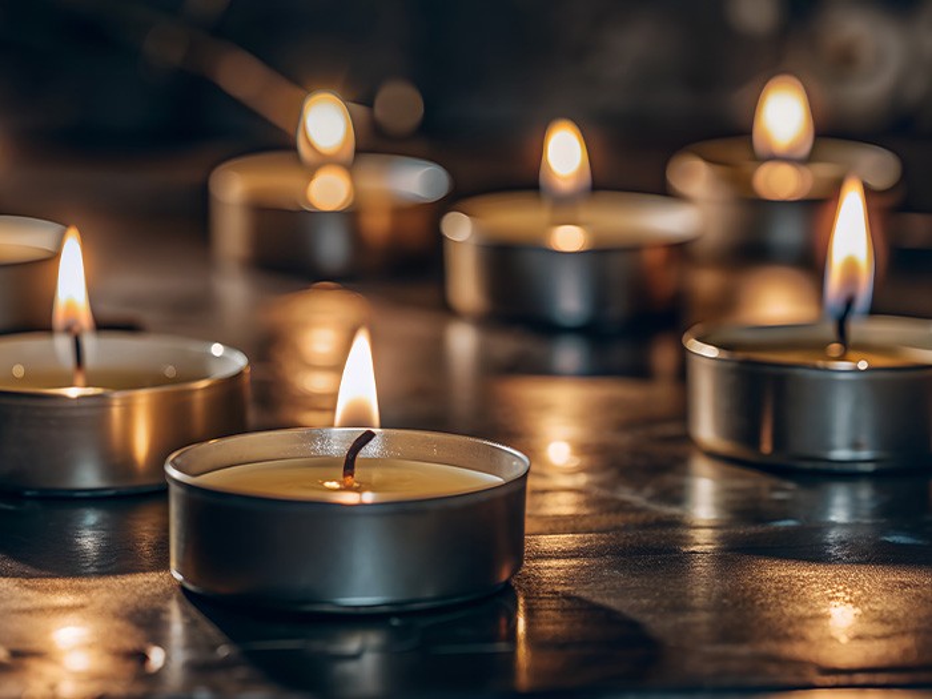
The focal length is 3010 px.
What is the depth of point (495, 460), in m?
0.338
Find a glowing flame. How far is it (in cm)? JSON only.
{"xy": [850, 253], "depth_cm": 42.2}
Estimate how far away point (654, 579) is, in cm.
33.5
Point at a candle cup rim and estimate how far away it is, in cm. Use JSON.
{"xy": [304, 502], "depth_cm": 31.1}
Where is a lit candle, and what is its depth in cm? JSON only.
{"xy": [346, 513], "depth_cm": 31.1}
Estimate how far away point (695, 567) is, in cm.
34.1
